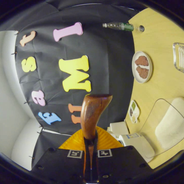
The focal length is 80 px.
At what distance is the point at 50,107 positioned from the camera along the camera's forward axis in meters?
0.88

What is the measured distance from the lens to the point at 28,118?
1686 mm

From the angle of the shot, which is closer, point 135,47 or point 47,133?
point 135,47

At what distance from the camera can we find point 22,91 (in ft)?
2.69

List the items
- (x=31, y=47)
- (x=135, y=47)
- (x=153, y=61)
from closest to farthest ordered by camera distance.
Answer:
1. (x=153, y=61)
2. (x=135, y=47)
3. (x=31, y=47)

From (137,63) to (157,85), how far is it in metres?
0.22

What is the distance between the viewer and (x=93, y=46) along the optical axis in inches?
21.26

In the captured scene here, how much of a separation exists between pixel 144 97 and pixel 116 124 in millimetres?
396

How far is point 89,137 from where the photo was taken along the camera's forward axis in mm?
90

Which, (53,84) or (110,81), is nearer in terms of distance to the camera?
(110,81)

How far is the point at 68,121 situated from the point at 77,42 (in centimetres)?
96.8

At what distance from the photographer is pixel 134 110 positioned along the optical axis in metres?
0.55

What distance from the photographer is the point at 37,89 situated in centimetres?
79.7

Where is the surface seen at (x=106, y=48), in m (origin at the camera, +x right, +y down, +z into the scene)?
(0.113, -0.374, 0.536)

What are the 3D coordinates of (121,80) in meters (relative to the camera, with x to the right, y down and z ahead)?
(0.243, -0.105, 0.642)

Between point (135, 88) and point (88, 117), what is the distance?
0.60m

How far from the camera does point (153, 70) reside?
0.30 meters
